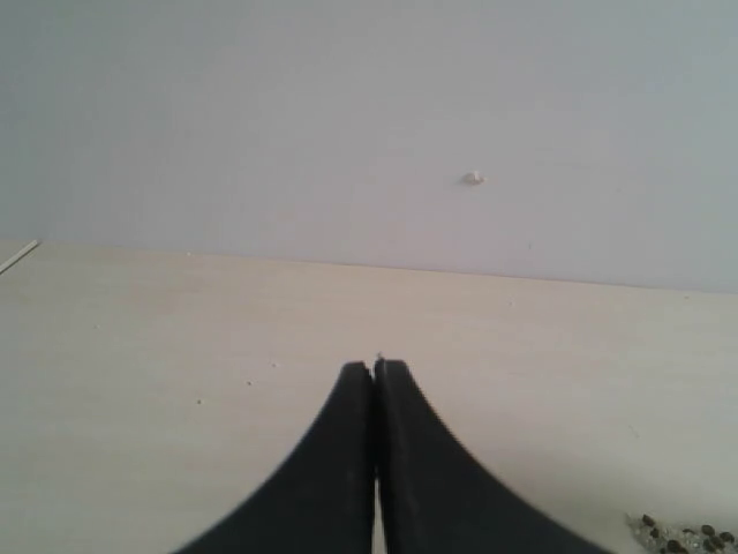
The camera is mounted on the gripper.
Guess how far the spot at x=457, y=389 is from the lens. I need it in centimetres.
Maybe 49.4 cm.

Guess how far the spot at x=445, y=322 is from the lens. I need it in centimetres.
Maybe 60.2 cm.

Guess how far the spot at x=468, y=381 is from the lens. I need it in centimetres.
Maybe 50.6 cm.

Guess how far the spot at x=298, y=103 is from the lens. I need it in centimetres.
Maybe 63.3 cm.

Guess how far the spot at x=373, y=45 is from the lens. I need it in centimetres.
Maybe 60.2 cm.

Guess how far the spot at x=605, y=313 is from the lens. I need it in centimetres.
Maybe 65.2 cm.

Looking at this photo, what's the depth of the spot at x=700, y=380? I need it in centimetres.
Approximately 53.8 cm.

